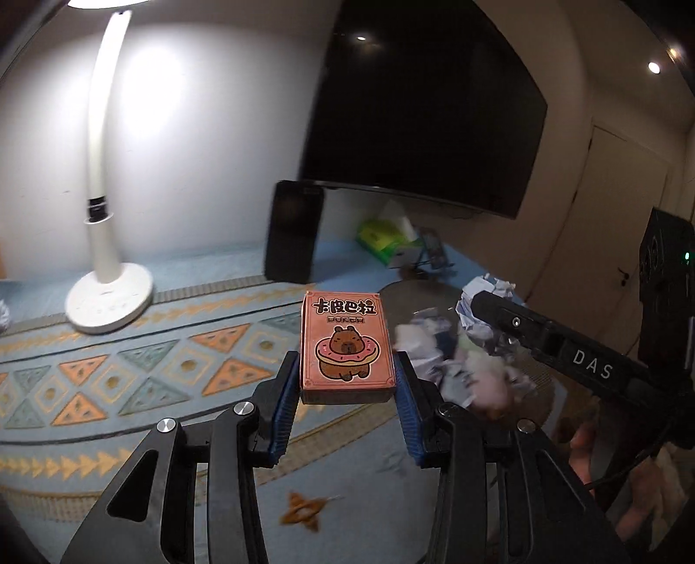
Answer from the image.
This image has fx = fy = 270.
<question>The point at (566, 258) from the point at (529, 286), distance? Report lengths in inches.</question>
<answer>17.5 in.</answer>
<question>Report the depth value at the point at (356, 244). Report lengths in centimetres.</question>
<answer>61.6 cm.</answer>
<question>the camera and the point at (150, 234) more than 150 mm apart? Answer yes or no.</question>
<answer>Yes.</answer>
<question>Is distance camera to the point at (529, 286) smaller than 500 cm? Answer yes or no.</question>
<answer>Yes.</answer>
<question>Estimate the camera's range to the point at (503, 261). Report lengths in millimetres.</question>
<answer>1269 mm.</answer>
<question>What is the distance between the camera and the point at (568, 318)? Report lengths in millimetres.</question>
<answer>1741 mm.</answer>
